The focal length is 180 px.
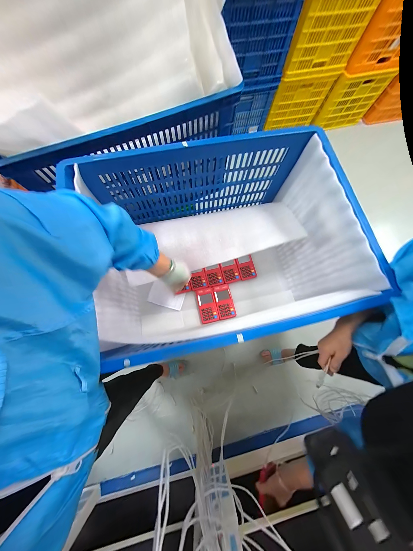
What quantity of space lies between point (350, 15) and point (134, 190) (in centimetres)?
171.0

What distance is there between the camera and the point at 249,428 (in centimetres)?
104.4

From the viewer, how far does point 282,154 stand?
53.4cm

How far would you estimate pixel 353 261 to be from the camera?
1.444 feet

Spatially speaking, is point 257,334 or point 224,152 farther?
point 224,152

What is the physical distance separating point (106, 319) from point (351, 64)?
7.269 feet

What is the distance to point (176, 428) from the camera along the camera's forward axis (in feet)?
3.561

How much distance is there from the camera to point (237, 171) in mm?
569

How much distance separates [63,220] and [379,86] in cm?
244.9

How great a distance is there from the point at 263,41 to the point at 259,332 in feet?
5.465

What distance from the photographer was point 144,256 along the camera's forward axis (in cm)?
37.7

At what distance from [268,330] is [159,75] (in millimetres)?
670

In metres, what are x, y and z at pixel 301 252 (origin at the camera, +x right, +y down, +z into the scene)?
(0.339, -0.082, 0.644)

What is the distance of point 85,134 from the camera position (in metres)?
0.446

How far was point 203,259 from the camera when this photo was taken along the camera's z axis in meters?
0.594

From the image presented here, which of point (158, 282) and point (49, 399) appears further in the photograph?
point (158, 282)

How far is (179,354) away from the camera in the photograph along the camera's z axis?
0.338 m

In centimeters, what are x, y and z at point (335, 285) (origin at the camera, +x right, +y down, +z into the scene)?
(37.0, 2.8, 51.9)

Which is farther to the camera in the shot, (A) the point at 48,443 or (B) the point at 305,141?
(B) the point at 305,141

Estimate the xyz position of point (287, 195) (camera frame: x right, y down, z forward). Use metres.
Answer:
(0.292, -0.288, 0.650)

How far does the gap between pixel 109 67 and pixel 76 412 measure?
0.331 m

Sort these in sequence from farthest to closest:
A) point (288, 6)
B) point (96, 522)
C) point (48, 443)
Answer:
point (288, 6) > point (96, 522) > point (48, 443)

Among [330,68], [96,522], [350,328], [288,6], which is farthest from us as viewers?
[330,68]
